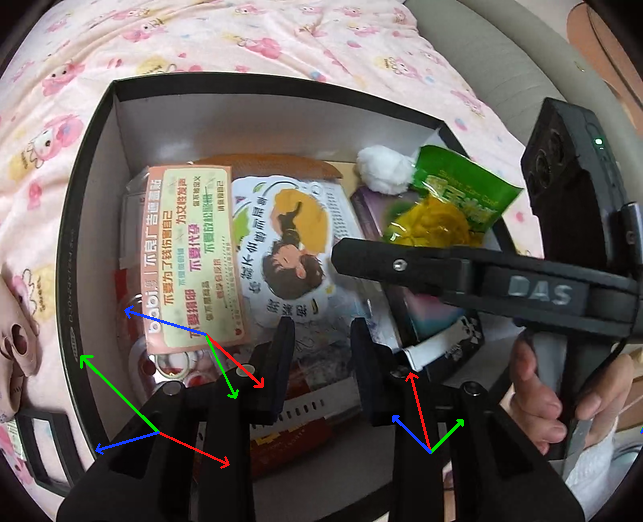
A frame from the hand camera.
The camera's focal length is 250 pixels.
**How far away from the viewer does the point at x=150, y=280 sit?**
about 10.3 cm

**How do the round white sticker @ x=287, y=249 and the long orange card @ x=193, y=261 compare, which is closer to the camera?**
the long orange card

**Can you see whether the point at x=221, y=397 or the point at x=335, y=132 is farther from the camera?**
the point at x=335, y=132

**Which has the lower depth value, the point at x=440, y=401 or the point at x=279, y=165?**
the point at x=440, y=401

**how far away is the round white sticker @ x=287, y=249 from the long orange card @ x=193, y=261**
about 5.5 cm

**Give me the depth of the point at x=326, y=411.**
about 12.4 cm

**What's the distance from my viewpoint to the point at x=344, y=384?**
about 13.5 cm

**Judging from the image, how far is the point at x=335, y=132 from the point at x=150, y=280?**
about 17.5 cm

